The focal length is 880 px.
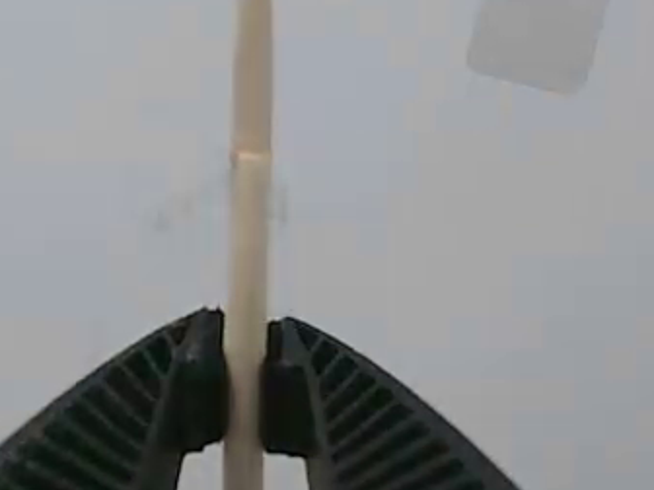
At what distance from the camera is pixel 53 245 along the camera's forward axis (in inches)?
18.26

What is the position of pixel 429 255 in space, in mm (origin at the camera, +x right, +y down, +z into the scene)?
(50, 5, 430)

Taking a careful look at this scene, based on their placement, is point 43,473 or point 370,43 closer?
point 43,473

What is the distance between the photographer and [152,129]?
445mm

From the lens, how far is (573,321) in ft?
1.385

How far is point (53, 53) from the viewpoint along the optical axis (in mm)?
449

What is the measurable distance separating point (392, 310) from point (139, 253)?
13.4 centimetres

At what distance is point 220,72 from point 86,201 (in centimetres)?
9.9

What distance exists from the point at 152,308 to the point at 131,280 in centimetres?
1.8

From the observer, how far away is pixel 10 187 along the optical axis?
1.522 ft

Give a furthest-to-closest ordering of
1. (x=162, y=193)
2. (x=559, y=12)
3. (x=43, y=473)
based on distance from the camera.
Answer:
(x=162, y=193)
(x=559, y=12)
(x=43, y=473)

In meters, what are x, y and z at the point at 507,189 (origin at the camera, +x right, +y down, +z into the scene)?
(0.086, -0.027, 0.419)

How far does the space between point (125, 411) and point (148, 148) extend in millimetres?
356

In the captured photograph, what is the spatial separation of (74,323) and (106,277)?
0.031m

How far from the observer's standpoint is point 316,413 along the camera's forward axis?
0.355 feet

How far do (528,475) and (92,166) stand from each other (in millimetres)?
267

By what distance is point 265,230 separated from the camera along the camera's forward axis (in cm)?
41.0

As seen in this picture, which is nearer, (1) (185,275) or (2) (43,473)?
(2) (43,473)

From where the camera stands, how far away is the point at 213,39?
1.422ft

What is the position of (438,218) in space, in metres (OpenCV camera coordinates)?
(0.054, -0.013, 0.426)

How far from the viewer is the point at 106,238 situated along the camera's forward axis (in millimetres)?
458

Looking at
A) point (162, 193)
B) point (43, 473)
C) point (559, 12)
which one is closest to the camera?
point (43, 473)

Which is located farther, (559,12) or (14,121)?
(14,121)
